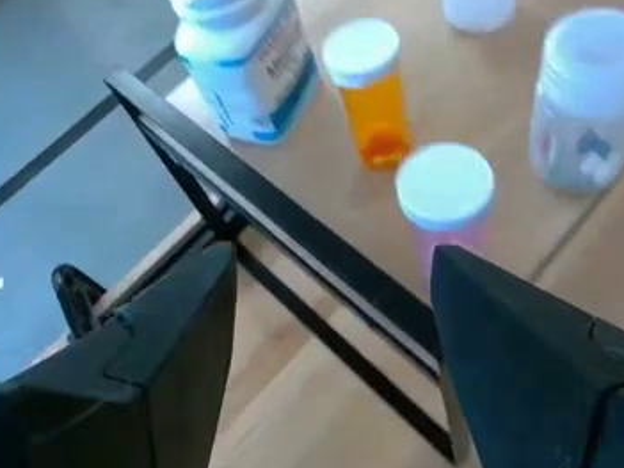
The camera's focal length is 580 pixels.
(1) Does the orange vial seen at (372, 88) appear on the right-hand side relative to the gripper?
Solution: yes
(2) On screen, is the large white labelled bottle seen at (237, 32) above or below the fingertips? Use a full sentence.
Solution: The large white labelled bottle seen at (237, 32) appears above the fingertips in the picture.
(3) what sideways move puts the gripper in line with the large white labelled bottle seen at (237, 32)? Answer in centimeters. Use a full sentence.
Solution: Seen from the wrist camera, the large white labelled bottle seen at (237, 32) is offset from the fingertips by 3cm left.
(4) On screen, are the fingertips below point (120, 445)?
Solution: No.
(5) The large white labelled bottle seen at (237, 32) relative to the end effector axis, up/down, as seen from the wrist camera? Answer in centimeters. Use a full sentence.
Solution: On the wrist cam picture, the large white labelled bottle seen at (237, 32) is away from where the fingers aim, vertically, by 3cm up.
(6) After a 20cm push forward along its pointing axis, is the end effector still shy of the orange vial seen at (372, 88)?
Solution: no
